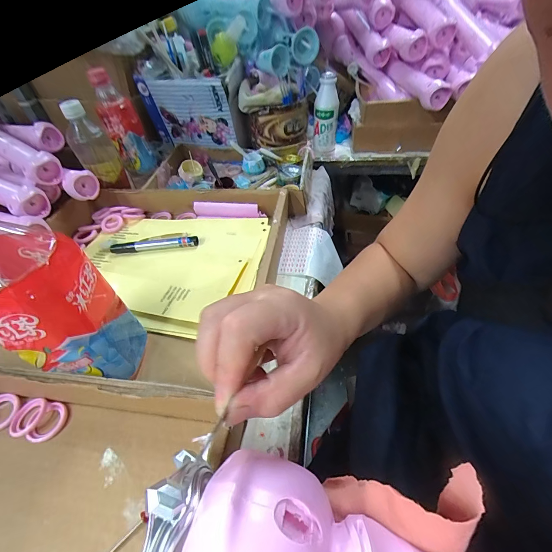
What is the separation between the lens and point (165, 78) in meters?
0.537

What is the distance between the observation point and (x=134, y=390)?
267 mm

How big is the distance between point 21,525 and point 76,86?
64.2cm

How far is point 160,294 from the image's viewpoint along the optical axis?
0.393 m

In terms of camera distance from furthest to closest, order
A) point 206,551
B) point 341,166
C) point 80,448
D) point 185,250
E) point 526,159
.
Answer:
point 341,166 → point 185,250 → point 80,448 → point 526,159 → point 206,551

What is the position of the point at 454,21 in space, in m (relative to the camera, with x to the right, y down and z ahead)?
(0.325, -0.464, 0.542)

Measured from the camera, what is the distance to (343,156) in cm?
66.3

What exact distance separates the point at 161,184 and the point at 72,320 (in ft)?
1.341

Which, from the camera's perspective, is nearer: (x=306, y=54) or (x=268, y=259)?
(x=268, y=259)

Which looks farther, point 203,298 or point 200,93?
point 200,93

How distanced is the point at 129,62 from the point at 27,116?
0.275 m

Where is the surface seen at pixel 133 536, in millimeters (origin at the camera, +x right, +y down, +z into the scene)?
(-111, 204, 233)

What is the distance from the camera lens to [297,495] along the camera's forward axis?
14.8 centimetres

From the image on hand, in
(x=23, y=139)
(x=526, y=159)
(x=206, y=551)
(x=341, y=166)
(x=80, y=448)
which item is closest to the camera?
(x=206, y=551)

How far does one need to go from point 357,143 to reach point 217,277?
45.4 cm

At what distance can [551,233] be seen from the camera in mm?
166

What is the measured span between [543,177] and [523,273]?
6.0 centimetres

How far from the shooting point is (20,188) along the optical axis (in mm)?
439

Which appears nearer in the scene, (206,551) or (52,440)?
(206,551)

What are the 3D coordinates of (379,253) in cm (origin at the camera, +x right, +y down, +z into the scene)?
(11.8, -2.6, 34.0)

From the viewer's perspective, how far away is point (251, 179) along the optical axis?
60.7cm

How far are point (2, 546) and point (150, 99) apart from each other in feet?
2.115

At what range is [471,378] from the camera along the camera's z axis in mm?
238
